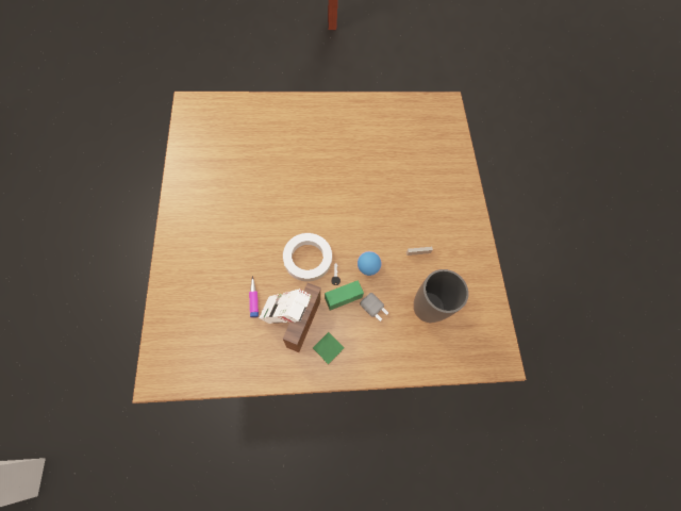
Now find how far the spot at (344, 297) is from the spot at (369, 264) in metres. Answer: ~0.096 meters
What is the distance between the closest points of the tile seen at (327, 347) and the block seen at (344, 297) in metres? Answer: ~0.050 meters
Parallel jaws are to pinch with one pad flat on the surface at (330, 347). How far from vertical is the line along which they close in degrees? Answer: ~0°
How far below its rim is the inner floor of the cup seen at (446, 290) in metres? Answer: ~0.127 meters
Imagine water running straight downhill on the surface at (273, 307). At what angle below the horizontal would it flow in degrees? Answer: ~62°
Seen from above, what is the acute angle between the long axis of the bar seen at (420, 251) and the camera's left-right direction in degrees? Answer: ~7°
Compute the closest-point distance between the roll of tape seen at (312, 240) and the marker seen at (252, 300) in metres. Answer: ~0.077 meters
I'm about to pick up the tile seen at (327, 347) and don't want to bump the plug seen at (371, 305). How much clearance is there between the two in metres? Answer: ~0.093 meters
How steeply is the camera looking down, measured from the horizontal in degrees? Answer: ~67°
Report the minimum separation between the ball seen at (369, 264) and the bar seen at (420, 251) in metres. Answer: ~0.075 meters
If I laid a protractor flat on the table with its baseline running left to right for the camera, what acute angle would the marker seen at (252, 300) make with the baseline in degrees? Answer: ~83°
